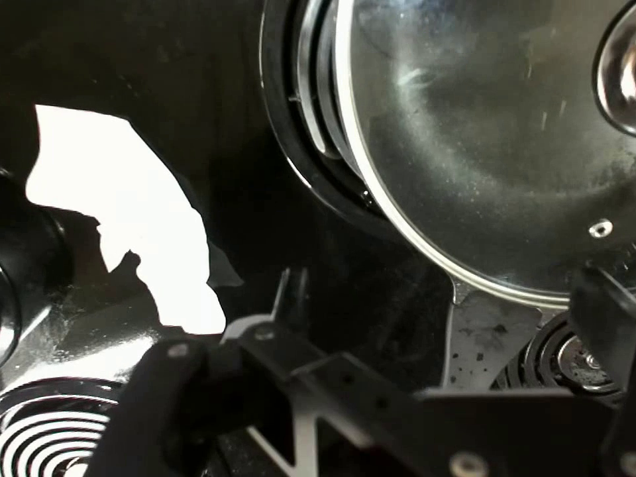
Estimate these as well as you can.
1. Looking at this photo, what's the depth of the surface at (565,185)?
296 mm
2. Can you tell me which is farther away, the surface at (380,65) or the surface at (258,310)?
the surface at (258,310)
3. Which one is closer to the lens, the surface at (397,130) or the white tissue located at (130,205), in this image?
the surface at (397,130)
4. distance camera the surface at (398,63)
260 mm
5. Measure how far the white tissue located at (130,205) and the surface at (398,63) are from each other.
204 mm
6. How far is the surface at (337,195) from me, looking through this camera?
327 mm
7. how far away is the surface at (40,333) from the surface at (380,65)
341 mm
